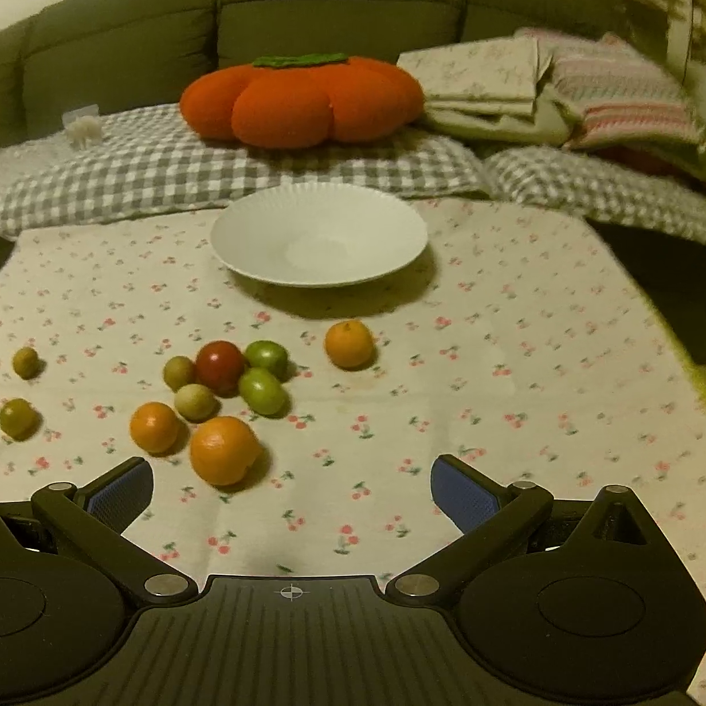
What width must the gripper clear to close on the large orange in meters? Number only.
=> 0.040
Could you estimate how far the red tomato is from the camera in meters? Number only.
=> 0.294
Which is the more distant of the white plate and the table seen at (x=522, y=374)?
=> white plate
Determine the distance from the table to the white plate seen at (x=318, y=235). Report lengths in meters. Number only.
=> 0.261
